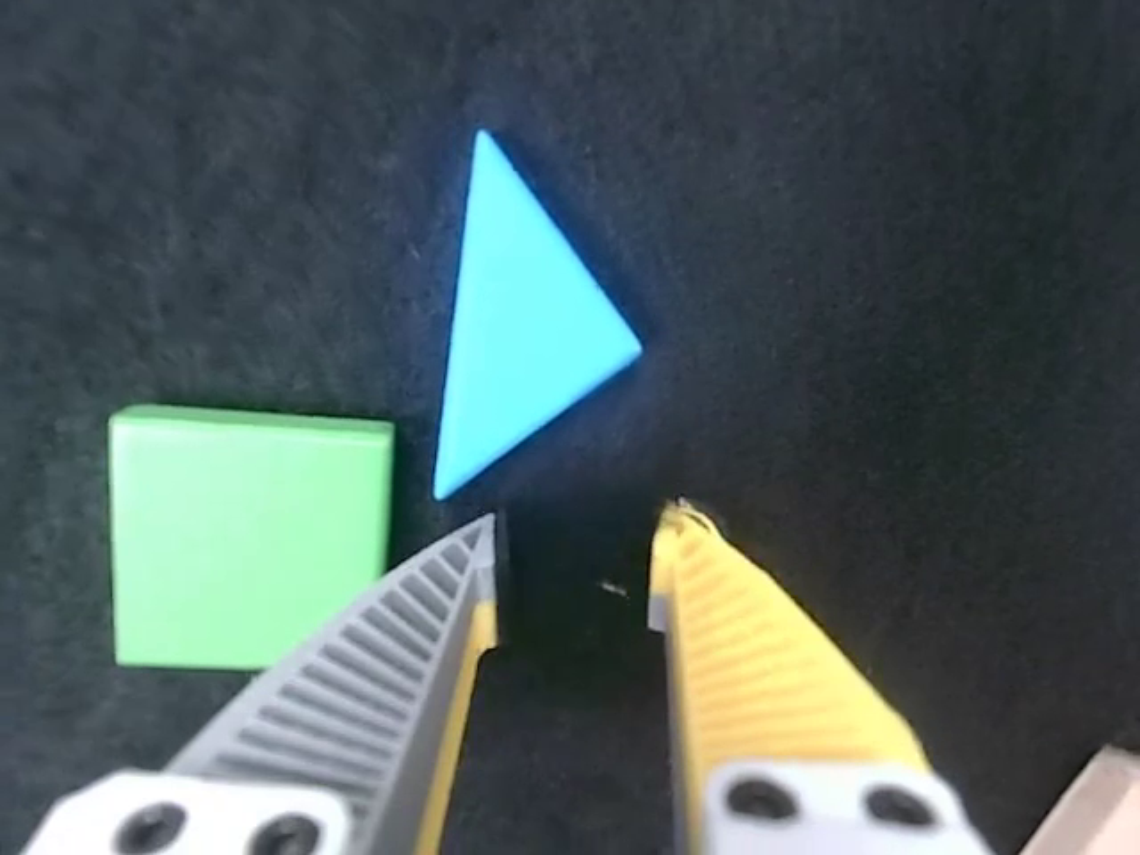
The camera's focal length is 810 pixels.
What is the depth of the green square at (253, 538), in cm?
10.4
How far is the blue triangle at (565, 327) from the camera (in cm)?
10.7
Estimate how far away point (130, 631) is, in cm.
11.1
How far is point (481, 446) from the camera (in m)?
0.108
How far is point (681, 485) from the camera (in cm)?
12.0
